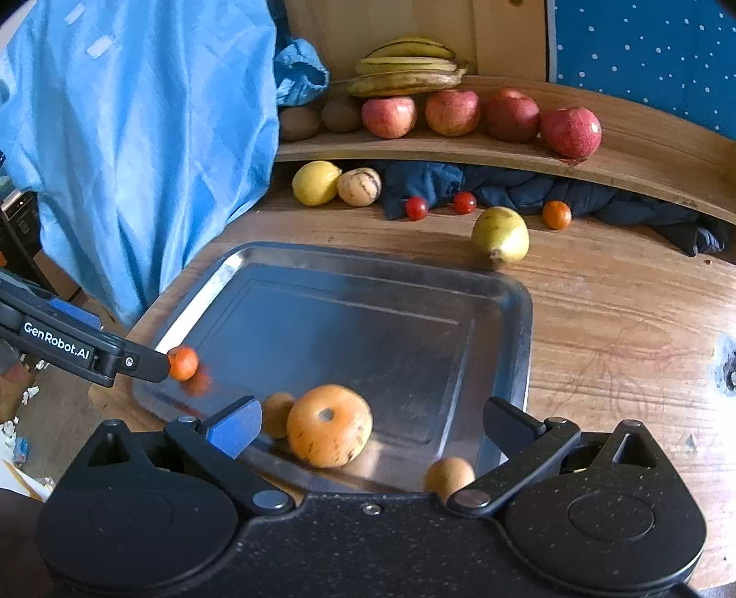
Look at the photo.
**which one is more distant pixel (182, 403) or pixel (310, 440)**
pixel (182, 403)

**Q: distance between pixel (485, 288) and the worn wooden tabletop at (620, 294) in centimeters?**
13.4 cm

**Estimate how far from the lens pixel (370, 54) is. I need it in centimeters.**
34.5 cm

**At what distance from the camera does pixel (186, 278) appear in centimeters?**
35.5 cm

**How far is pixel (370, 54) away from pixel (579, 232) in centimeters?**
33.3 cm

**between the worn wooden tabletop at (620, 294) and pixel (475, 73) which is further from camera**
pixel (475, 73)

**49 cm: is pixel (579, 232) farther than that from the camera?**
no

